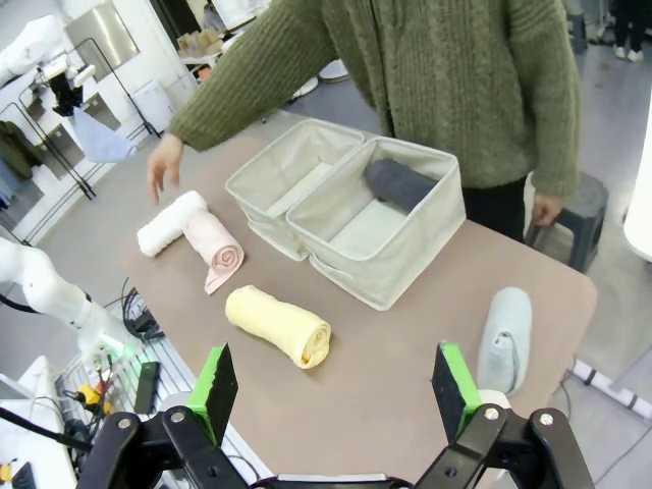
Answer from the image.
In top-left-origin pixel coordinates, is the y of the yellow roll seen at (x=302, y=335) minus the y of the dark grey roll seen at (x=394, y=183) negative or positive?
positive
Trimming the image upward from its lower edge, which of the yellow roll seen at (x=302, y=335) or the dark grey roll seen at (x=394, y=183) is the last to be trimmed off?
the dark grey roll
